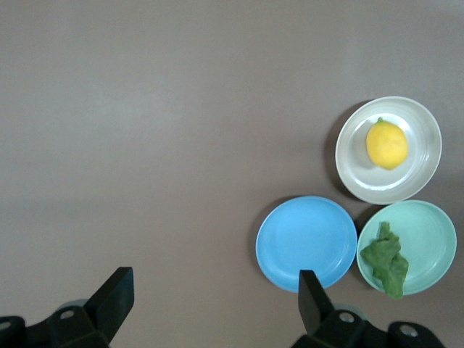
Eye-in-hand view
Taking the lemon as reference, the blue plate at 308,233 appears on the left side in the photo.
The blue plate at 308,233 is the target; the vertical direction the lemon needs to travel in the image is down.
